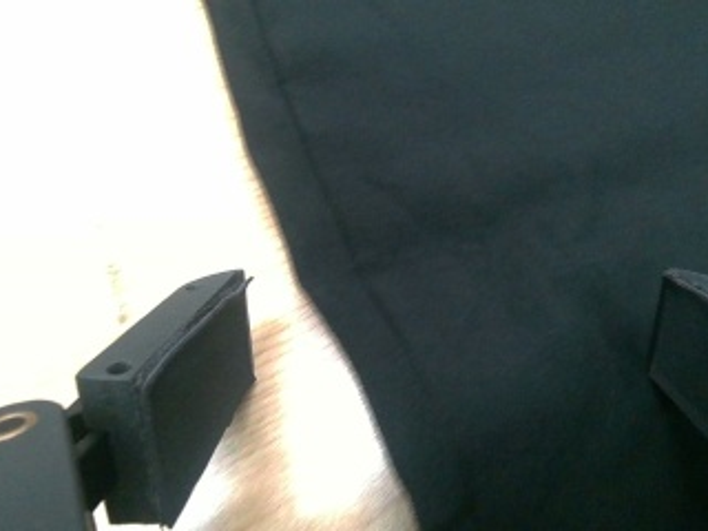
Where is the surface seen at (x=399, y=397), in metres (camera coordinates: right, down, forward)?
(0.009, 0.025, 0.090)

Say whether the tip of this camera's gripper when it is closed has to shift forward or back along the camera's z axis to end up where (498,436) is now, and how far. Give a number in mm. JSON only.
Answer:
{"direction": "back", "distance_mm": 27}

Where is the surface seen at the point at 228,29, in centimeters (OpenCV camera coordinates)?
(-3.7, -7.0, 14.6)

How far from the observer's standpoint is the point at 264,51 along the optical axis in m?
0.139

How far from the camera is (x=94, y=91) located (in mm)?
146

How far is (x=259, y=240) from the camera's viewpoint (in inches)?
4.19

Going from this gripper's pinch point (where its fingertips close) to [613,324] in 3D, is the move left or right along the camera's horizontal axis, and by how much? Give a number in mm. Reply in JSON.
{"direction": "right", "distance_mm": 34}

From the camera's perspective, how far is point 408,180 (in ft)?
0.365

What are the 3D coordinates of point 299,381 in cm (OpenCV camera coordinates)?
(-1.0, 2.3, 9.7)

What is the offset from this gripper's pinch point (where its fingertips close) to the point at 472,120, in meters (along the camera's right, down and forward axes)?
(0.011, -0.046, 0.013)

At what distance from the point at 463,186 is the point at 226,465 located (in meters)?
0.078

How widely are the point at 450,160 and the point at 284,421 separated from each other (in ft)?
0.231

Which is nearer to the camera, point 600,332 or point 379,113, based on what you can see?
point 600,332

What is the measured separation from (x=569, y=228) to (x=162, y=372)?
88 millimetres

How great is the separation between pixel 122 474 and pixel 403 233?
0.067 m

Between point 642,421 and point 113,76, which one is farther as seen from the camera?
point 113,76

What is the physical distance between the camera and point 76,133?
139mm

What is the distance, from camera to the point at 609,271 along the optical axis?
100 mm

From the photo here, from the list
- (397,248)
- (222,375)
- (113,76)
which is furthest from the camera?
(113,76)

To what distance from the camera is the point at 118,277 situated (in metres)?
0.117

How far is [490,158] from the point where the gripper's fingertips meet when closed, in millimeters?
37

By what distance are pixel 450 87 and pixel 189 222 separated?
79 millimetres

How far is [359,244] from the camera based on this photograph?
105 mm

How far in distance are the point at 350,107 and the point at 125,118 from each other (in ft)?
0.212

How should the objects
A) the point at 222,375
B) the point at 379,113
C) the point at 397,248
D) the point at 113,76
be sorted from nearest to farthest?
the point at 222,375 → the point at 397,248 → the point at 379,113 → the point at 113,76

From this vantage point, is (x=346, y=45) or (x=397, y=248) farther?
(x=346, y=45)

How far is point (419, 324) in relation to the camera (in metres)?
0.096
